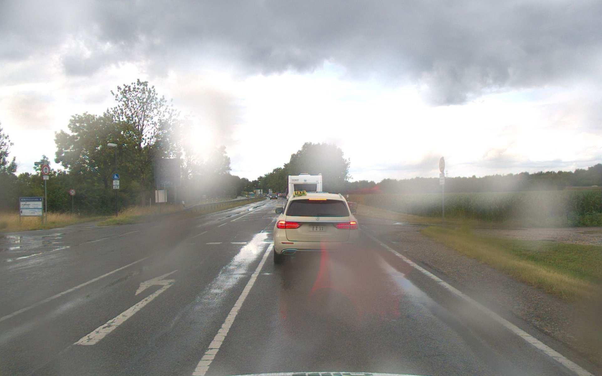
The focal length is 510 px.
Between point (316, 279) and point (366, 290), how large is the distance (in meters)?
2.12

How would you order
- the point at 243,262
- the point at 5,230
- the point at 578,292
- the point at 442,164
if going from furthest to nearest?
the point at 5,230
the point at 442,164
the point at 243,262
the point at 578,292

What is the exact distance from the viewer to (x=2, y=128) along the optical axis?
174ft

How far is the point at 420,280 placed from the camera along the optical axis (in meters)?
8.50

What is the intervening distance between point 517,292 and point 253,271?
4564 mm

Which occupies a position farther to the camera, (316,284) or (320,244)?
(320,244)

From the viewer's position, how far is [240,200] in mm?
79464

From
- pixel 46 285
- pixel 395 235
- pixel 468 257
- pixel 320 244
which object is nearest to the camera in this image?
pixel 46 285

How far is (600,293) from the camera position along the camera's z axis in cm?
766

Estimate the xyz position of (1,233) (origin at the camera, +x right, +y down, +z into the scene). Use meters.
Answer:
(-16.63, 2.44, 28.33)

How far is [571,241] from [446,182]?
512 centimetres

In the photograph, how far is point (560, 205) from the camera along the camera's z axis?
1175 inches

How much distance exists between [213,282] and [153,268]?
2.08 m

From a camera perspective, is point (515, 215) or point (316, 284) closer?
point (316, 284)

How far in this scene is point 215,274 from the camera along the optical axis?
9141 mm

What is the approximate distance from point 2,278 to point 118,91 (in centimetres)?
4104

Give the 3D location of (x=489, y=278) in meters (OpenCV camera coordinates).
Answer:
(3.45, 1.58, 9.26)

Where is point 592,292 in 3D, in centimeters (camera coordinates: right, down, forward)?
(441, 151, 763)

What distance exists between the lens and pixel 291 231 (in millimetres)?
9943

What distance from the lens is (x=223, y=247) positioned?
13905 mm

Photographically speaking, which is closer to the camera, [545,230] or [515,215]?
[545,230]

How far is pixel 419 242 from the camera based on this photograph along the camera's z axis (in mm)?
16175

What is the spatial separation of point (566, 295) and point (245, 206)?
6666 centimetres
